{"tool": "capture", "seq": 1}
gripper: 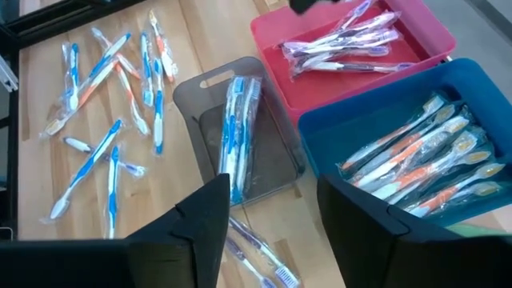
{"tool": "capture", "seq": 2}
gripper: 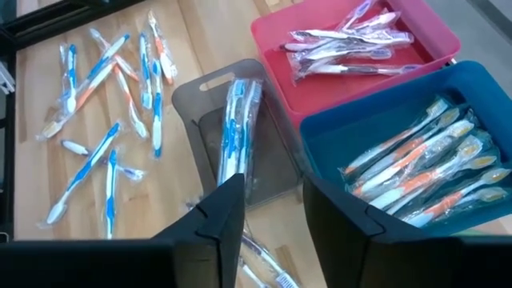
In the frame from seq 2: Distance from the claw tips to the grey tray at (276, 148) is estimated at 291 mm.
